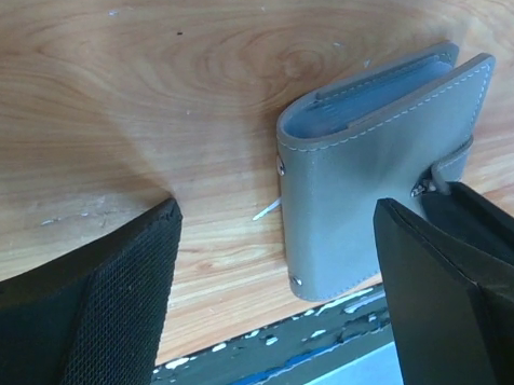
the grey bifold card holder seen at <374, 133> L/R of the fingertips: right
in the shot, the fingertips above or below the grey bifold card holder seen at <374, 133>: below
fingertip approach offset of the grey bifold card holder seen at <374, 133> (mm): 13
